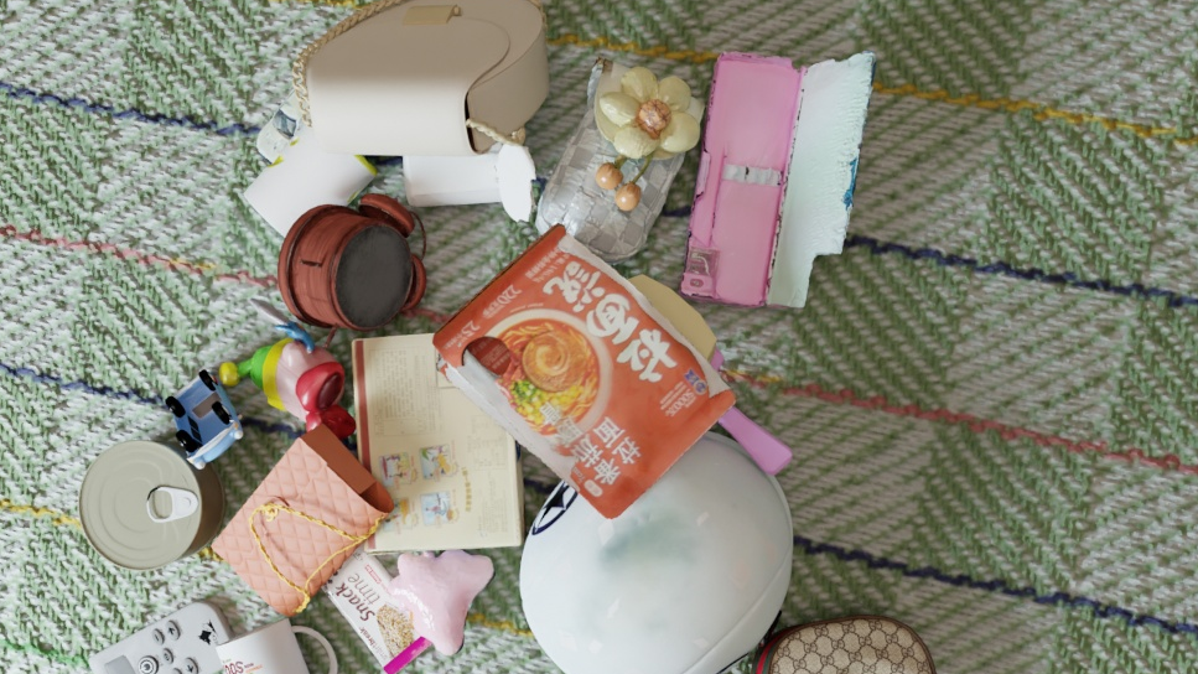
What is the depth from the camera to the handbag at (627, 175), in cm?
103.0
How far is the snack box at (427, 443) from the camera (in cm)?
109.4
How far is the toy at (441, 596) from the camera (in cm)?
109.8
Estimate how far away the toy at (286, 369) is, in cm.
109.9
